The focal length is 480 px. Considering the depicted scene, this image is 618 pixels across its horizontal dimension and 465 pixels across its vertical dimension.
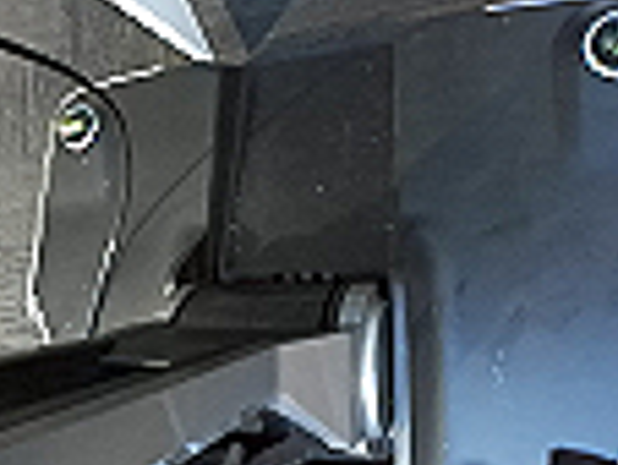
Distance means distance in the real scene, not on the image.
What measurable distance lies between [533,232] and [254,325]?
23.5 cm

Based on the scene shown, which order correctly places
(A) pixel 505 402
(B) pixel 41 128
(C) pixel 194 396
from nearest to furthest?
(C) pixel 194 396, (A) pixel 505 402, (B) pixel 41 128

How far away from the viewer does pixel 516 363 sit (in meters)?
0.370

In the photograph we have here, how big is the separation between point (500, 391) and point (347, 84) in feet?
1.102

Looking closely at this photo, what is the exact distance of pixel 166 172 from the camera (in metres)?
0.523

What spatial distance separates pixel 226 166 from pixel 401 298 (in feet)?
0.826

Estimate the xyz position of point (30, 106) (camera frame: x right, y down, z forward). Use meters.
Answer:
(-0.560, -0.253, 0.971)

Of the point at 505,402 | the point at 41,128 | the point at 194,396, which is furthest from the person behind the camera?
the point at 41,128

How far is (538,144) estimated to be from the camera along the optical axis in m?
0.394

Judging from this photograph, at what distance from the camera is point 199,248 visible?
1.608 ft

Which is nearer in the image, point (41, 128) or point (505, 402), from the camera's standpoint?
point (505, 402)

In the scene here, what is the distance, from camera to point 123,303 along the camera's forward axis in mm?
513

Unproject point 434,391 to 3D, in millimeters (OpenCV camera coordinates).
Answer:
(103, 130, 387)

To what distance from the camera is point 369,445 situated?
35.5cm

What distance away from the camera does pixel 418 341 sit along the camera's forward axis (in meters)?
0.398

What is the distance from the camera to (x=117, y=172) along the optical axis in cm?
54.6

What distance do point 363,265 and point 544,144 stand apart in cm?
18.7

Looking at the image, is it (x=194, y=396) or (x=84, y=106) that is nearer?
(x=194, y=396)

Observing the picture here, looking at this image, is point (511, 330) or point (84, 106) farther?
point (84, 106)

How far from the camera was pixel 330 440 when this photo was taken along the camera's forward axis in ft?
0.985

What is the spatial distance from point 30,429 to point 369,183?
0.378 metres

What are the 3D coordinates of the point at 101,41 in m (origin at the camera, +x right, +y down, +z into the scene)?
(-0.396, -0.365, 0.921)

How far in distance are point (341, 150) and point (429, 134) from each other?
99mm
